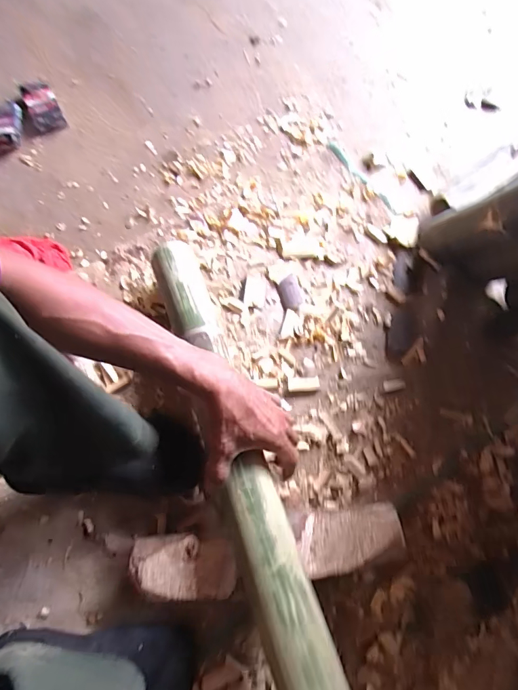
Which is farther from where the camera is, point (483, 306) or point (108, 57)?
point (108, 57)

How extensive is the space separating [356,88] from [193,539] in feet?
2.831

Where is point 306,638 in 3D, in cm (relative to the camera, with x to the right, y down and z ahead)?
(4.7, 29.1, 41.5)

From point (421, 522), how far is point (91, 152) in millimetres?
827

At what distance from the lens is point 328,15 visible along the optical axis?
2.825 ft

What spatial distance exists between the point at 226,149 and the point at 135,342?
1.749 ft

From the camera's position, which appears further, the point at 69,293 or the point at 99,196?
the point at 99,196

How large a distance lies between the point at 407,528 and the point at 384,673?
0.537 feet

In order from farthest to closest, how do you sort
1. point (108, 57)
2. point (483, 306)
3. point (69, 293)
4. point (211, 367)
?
1. point (108, 57)
2. point (483, 306)
3. point (211, 367)
4. point (69, 293)

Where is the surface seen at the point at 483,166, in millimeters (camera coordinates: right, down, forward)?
(377, -300, 702)

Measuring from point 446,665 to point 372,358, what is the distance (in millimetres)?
392

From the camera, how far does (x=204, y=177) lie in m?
0.773

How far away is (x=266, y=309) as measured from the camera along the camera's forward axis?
0.671 meters

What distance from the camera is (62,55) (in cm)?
88.6

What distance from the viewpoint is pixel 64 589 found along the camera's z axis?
536 mm

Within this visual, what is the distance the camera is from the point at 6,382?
0.898 feet

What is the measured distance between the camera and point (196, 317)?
58.0 cm

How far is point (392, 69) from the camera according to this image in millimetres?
858

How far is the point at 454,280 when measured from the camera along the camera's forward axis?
2.247ft

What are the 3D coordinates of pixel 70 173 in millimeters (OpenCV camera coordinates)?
(-346, -316, 771)

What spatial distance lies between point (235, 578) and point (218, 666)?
116 mm

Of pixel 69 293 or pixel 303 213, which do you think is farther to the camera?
pixel 303 213

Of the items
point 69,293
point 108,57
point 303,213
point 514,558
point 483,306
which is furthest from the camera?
point 108,57
